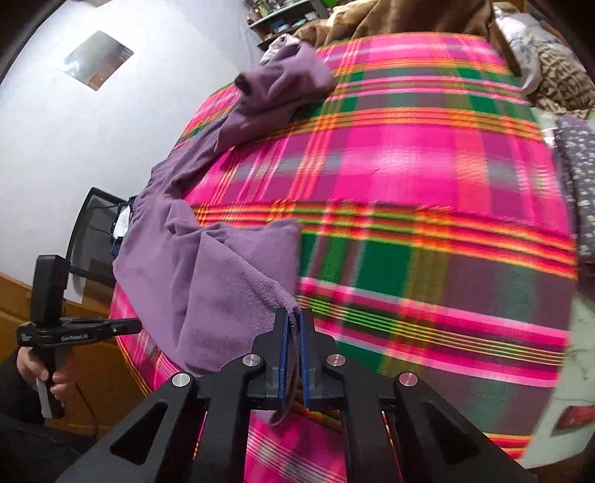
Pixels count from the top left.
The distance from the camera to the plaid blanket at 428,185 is sixteen centimetres.
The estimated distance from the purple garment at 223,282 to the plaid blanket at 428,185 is twenty centimetres.
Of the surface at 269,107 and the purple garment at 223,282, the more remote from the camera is the surface at 269,107.
